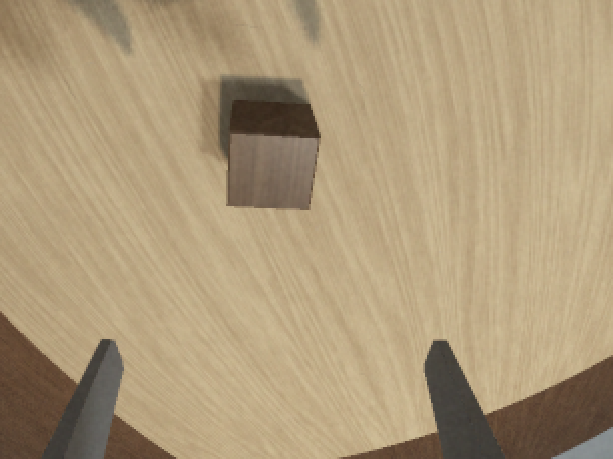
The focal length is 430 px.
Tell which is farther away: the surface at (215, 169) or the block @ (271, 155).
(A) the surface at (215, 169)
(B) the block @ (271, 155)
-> A
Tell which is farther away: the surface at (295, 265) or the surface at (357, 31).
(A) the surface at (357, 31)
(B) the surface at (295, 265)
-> B
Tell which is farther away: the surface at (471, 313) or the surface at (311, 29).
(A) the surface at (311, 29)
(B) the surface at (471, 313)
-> B
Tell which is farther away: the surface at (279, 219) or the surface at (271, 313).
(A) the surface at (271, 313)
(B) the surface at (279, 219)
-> A
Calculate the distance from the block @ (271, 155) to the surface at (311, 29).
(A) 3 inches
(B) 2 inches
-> A
